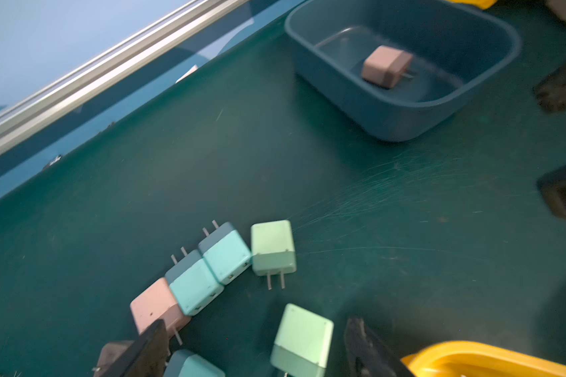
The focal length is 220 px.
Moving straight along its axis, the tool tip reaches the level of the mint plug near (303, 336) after 0.045 m.
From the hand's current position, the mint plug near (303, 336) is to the right.
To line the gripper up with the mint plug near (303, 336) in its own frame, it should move 0.037 m right and 0.085 m down.
